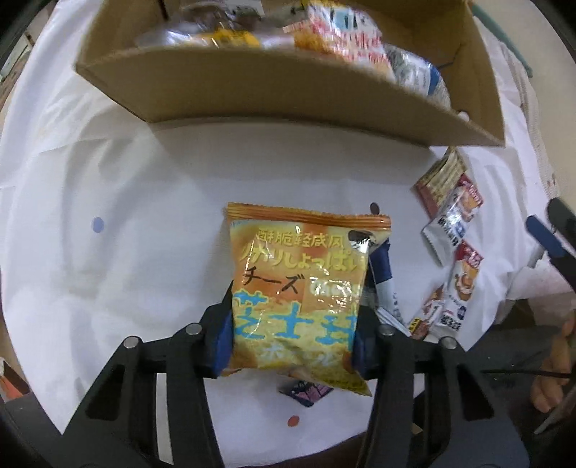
What distance is the spot at pixel column 161, row 380 from the camera at, in centimeters? Answer in JSON.
Answer: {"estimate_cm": 10.1}
What distance is the cardboard box near column 288, row 94 from the camera at, in centimeters? Answer in JSON.
Answer: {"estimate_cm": 10.4}
What distance is the spot at pixel column 251, row 372 from the camera at, in centimeters? Answer in JSON.
Answer: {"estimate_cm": 11.5}
What distance is the orange cheese snack bag near column 306, row 288 from the camera at, in centimeters? Answer in JSON.
Answer: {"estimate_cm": 8.9}
